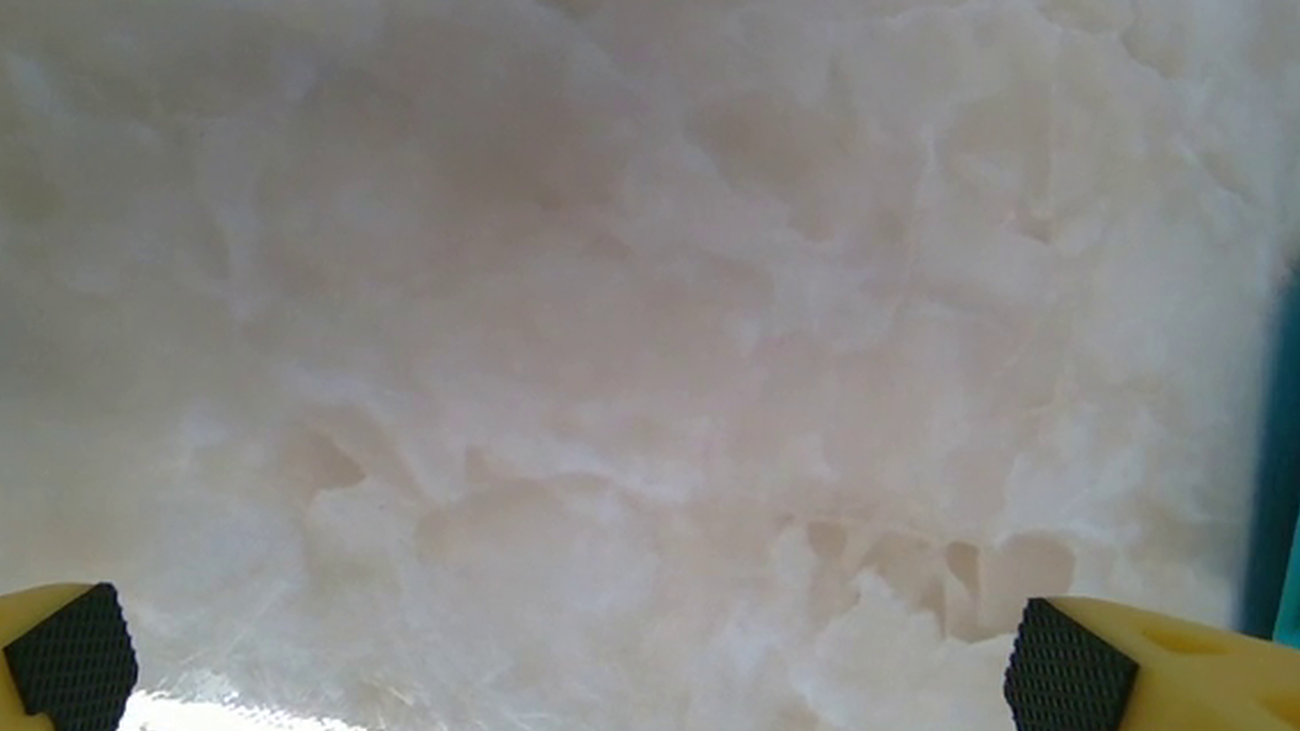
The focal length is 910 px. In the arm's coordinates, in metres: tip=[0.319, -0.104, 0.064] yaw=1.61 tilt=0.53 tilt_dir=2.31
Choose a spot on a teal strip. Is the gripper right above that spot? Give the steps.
Teal strip: at (1294, 464)
Spot straight below the gripper: (433, 490)
Gap right in the image ≈ 0.221 m
Gap up in the image ≈ -0.021 m (as if seen from straight overhead; perspective puts the point's pixel above the landing spot)
Image right, in the arm's axes = (cos(yaw), sin(yaw)) = (cos(1.61), sin(1.61)) = (-0.039, 0.999)
Image up, in the arm's axes = (-sin(yaw), cos(yaw)) = (-0.999, -0.039)
Move = gap right × image right + gap up × image up = 0.221 × (-0.039, 0.999) + (-0.021) × (-0.999, -0.039) = (0.012, 0.222) m
Goal = tip + move = (0.319, -0.104) + (0.012, 0.222) = (0.331, 0.118) m
Length of the move = √(0.012² + 0.222²) = 0.222 m
Lined up (within 0.02 m)? 0.222 ≥ 0.02, so no
